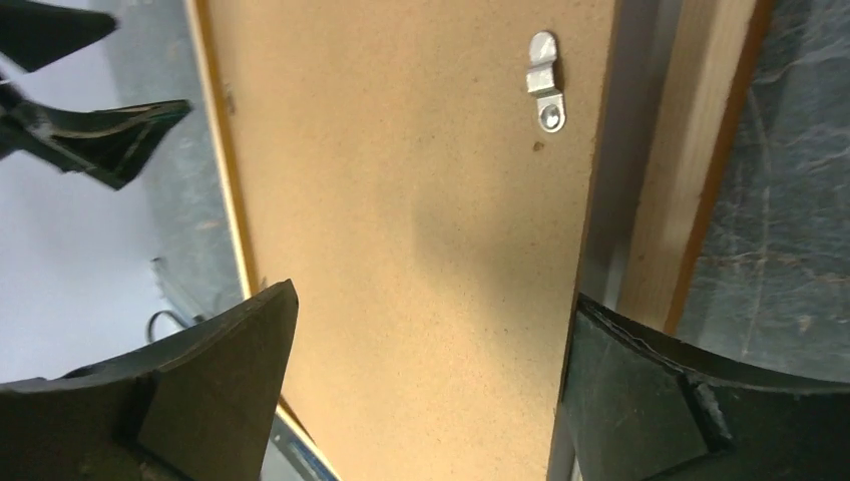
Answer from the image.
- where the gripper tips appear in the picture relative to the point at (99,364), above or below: above
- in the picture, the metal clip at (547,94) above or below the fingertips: above
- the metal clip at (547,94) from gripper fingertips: 74 millimetres
